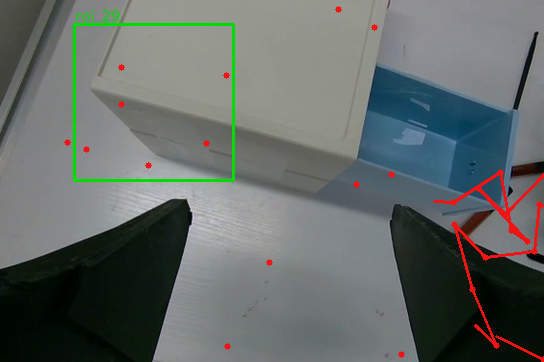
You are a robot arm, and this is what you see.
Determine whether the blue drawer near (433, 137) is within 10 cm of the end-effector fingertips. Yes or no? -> no
